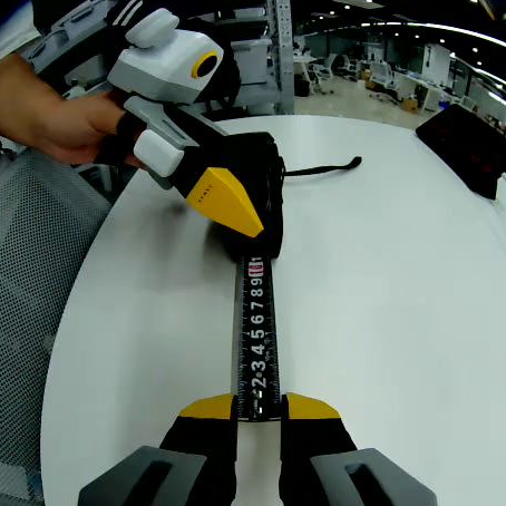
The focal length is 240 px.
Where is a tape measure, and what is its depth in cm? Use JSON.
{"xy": [259, 371], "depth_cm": 11.7}
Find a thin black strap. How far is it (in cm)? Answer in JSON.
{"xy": [354, 163], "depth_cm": 27.2}
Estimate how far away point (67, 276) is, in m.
0.210
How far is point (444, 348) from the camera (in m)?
0.140
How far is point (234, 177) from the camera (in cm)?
14.3
